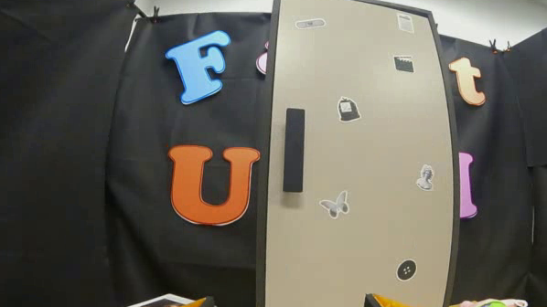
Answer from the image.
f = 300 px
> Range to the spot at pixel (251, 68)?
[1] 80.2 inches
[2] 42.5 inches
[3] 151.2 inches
[2] 42.5 inches
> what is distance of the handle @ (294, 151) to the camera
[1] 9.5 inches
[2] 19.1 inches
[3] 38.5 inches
[2] 19.1 inches
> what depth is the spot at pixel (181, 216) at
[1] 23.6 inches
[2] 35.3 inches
[2] 35.3 inches
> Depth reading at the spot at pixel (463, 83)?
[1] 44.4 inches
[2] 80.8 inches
[1] 44.4 inches
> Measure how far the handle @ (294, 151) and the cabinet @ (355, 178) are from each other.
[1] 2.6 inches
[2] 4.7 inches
[2] 4.7 inches
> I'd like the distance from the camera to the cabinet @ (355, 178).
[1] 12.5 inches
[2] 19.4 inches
[2] 19.4 inches
